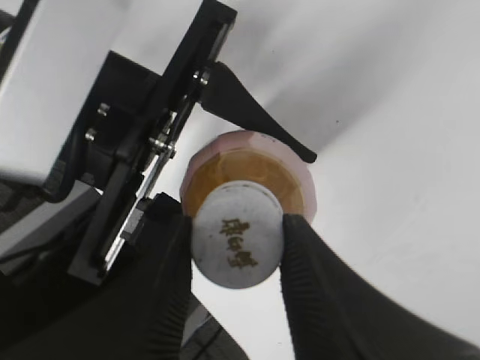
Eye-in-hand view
Q: The white cap at (237,232) less wide than 50mm? (yes/no)
A: Yes
